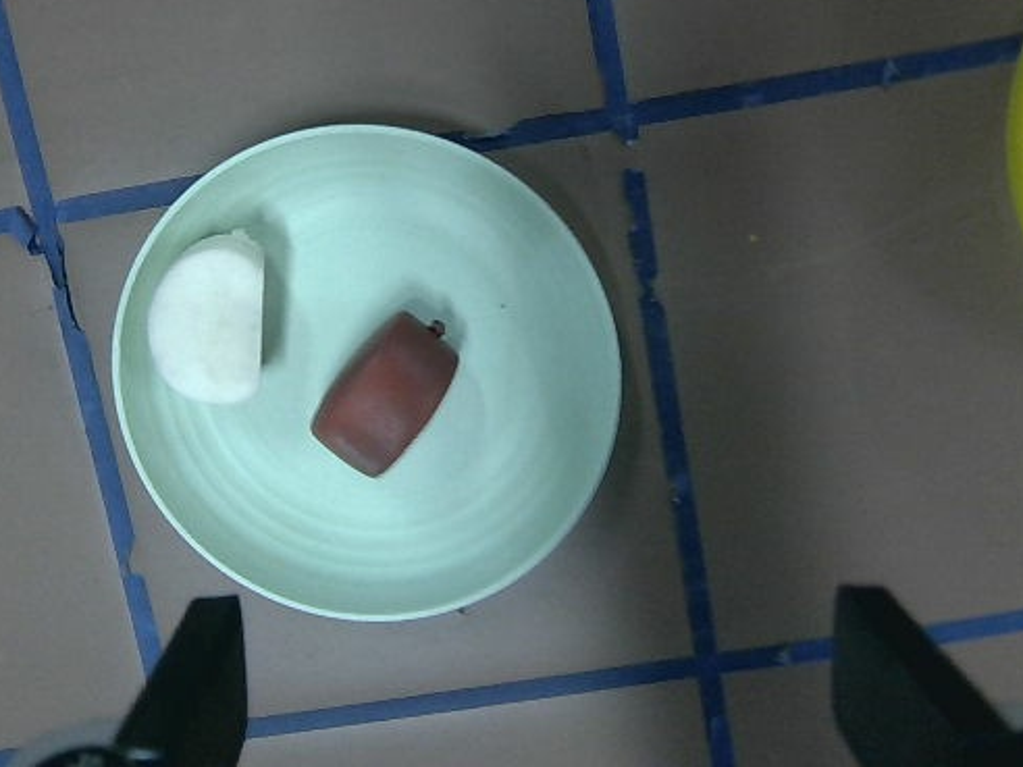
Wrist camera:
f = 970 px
Looking at the front of a transparency of this image, is the white bun seen at 213,319 on the right or left of the brown bun seen at 385,395?
A. left
B. right
A. left
If the robot visits the white bun seen at 213,319 first and then the brown bun seen at 385,395, which way does it travel between them, left or right?
A. left
B. right
B. right
